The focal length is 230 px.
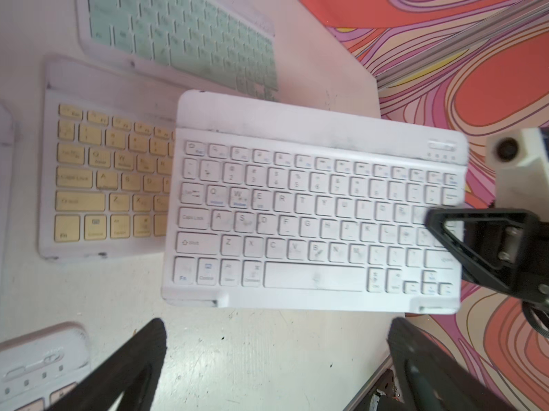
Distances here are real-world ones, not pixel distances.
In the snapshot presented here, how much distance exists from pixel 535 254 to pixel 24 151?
15.45 inches

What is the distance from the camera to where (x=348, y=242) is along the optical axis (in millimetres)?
184

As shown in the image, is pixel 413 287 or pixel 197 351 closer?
pixel 413 287

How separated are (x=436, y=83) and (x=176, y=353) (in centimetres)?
83.6

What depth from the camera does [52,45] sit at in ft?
0.585

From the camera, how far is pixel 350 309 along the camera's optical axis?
0.182m

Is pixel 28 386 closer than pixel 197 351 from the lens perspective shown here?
Yes

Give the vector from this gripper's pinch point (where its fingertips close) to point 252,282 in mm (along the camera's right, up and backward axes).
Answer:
(-17, -3, -73)

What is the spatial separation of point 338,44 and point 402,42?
0.210 m

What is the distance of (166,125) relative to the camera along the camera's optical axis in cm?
23.0

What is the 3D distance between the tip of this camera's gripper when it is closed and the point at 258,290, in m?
0.077

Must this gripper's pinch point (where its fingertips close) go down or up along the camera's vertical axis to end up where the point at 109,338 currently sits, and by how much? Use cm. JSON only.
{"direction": "down", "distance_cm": 4.9}

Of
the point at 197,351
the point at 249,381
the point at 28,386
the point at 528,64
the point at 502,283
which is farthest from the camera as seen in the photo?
the point at 528,64

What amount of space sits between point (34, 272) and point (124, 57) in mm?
179

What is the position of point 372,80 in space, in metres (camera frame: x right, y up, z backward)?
(0.295, 0.352, -0.680)

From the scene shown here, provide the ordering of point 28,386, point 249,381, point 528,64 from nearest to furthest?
point 28,386 → point 249,381 → point 528,64

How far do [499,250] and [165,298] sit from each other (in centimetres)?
26.6

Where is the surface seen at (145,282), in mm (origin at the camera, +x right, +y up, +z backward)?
(-114, -64, -206)

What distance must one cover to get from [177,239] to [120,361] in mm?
92

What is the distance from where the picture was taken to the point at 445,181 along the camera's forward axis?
196 millimetres

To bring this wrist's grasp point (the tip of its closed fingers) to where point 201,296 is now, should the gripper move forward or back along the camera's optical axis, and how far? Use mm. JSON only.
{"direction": "forward", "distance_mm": 65}

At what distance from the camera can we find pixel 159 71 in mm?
229

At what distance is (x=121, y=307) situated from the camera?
0.630 feet

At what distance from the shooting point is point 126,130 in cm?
20.6

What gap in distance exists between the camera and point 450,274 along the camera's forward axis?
0.650ft

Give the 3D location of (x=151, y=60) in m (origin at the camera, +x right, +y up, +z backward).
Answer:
(-0.119, 0.133, -0.223)

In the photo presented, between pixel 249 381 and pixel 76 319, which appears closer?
pixel 76 319
